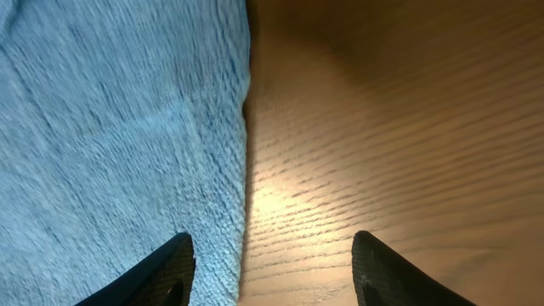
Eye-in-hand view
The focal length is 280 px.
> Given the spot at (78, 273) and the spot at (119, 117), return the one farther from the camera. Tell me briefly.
The spot at (78, 273).
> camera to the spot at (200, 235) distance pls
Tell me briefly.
I'd say 18 cm.
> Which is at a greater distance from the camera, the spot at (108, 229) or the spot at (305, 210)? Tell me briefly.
I think the spot at (108, 229).
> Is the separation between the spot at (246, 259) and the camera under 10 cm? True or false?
false
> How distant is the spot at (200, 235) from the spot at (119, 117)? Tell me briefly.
About 9 cm apart.
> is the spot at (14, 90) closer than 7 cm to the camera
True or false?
false
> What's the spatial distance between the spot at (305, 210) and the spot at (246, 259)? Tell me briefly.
Just about 5 cm.
